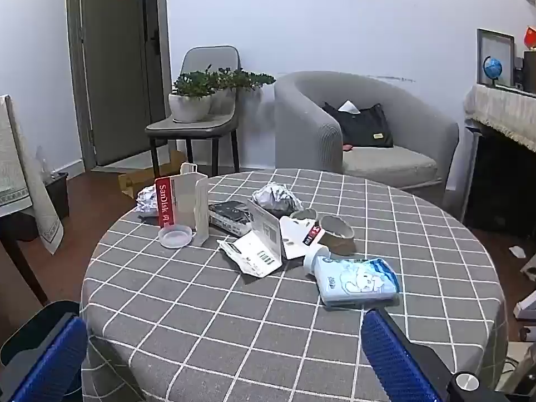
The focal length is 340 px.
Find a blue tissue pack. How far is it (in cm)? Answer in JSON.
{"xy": [358, 281], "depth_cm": 27.6}
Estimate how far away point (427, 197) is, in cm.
122.6
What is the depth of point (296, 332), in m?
0.258
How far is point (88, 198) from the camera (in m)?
2.008
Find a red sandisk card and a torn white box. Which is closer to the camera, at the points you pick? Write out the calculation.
Red sandisk card: pixel (166, 203), depth ≈ 40.6 cm
Torn white box: pixel (252, 253), depth ≈ 36.6 cm
Comparison: 36.6 < 40.6
Answer: torn white box
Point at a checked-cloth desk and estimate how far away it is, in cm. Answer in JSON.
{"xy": [280, 340], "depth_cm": 25.1}
